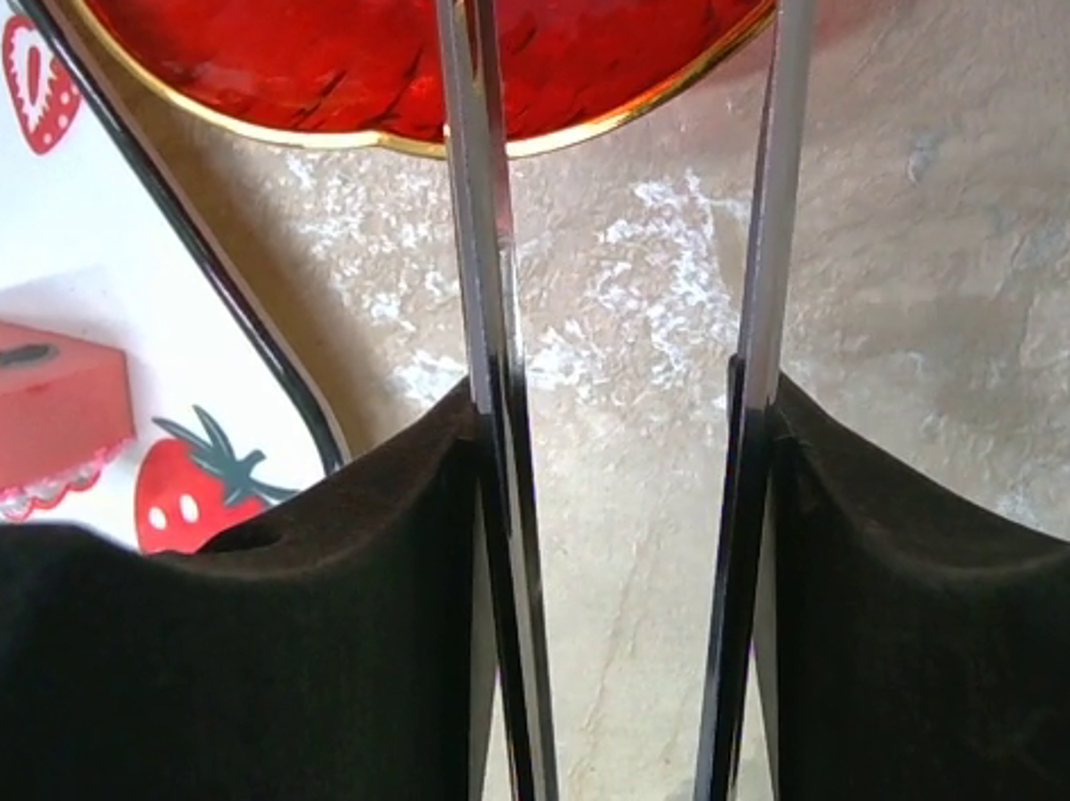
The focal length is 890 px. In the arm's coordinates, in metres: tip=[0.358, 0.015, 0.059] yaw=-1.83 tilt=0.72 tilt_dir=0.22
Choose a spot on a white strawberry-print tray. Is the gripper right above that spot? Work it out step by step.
White strawberry-print tray: at (37, 213)
Going straight down, the gripper lands at: (710, 290)
Gap right in the image ≈ -0.205 m
Gap up in the image ≈ 0.004 m
Image right, in the arm's axes = (cos(yaw), sin(yaw)) = (cos(-1.83), sin(-1.83)) = (-0.256, -0.967)
Image up, in the arm's axes = (-sin(yaw), cos(yaw)) = (0.967, -0.256)
Move = gap right × image right + gap up × image up = -0.205 × (-0.256, -0.967) + 0.004 × (0.967, -0.256) = (0.056, 0.197) m
Goal = tip + move = (0.358, 0.015) + (0.056, 0.197) = (0.414, 0.212) m
Length of the move = √(0.056² + 0.197²) = 0.205 m
Lined up (within 0.02 m)? 0.205 ≥ 0.02, so no
